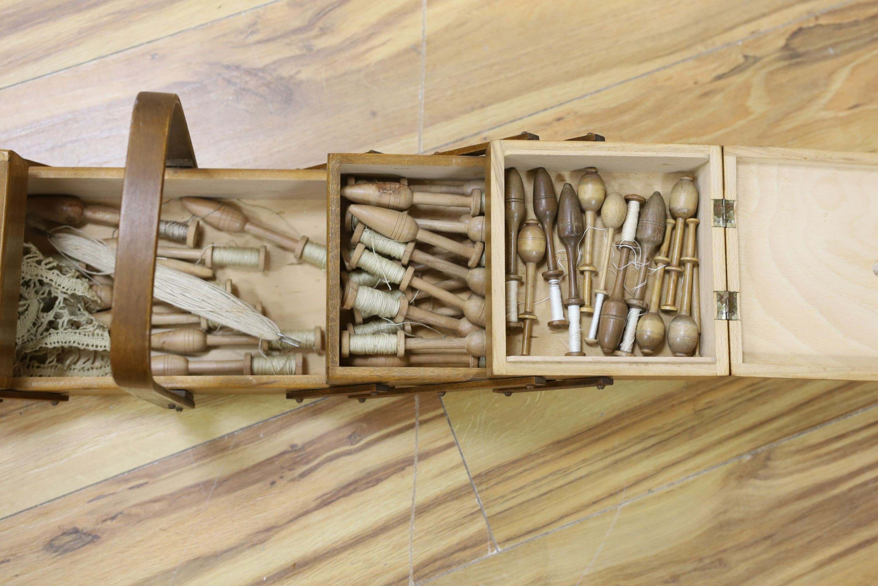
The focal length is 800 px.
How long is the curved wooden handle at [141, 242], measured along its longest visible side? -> around 6.3 inches
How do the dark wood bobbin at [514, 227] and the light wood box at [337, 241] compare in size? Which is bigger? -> the light wood box
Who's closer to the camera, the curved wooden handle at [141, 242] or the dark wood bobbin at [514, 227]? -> the curved wooden handle
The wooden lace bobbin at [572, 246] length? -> around 4.6 inches
